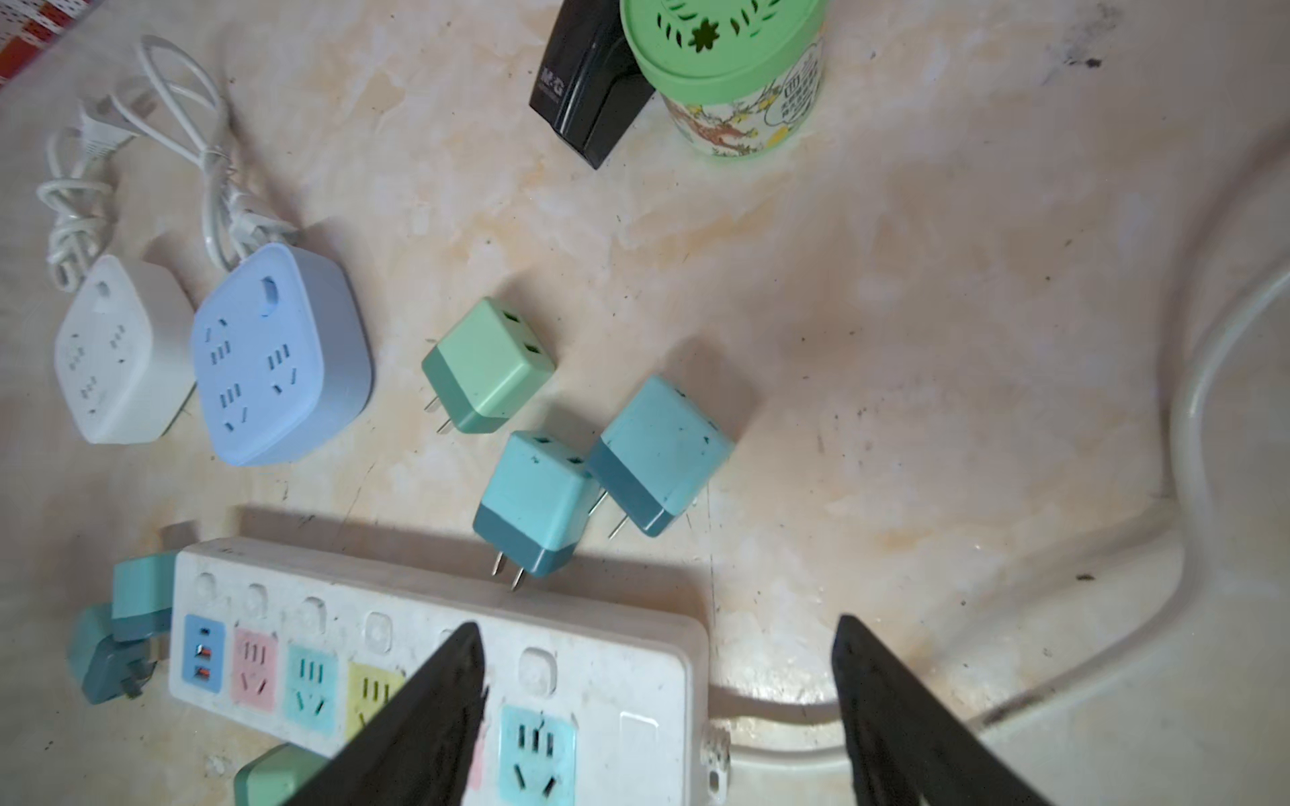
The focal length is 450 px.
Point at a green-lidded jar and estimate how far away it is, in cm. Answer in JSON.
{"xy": [727, 57], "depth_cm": 14.1}
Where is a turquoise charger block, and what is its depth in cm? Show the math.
Position in the image: (660, 449)
Edge pixels: (618, 502), (697, 407)
Size in pixels = √((697 − 618)² + (502 − 407)²) = 124 px
Actual size ≈ 4.5 cm
Depth = focal length × actual size / size in pixels = 450 × 4.5 / 124 = 16.3 cm
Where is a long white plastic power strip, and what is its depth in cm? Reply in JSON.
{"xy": [302, 628], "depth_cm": 21.9}
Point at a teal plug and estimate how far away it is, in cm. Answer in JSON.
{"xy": [145, 575], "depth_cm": 27.3}
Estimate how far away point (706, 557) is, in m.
0.186
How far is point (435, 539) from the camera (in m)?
0.233
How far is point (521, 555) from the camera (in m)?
0.185
